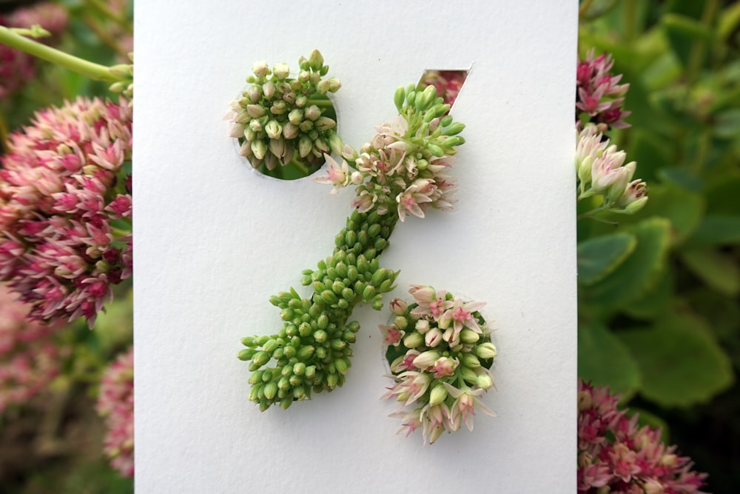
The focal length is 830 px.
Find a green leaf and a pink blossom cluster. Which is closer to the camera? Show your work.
Green leaf: at (678, 361), depth: about 30.9 cm
Pink blossom cluster: at (438, 361), depth: about 18.6 cm
Compare the depths: 18.6 < 30.9
Closer to the camera: pink blossom cluster
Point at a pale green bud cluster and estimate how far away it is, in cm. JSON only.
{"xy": [321, 318], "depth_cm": 19.0}
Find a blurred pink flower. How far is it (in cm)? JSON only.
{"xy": [119, 412], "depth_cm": 26.2}
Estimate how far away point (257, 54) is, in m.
0.199
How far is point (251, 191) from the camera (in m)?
0.199
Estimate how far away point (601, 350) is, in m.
0.274
